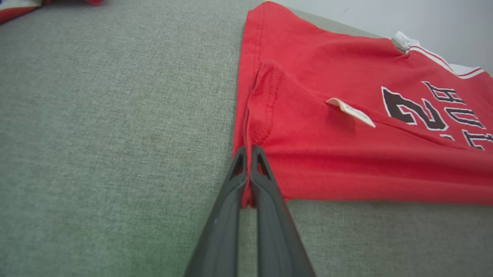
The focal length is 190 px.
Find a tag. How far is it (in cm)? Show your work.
Location: (350, 112)
Edges: (329, 99), (373, 122)
Apparent span = √((373 - 329)² + (122 - 99)²) = 50 px
True span ≈ 3.6 cm
Depth = focal length · true span / apparent span = 190 · 3.6 / 50 = 13.7 cm
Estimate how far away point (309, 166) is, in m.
0.118
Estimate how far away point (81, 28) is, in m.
0.154
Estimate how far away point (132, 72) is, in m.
0.137
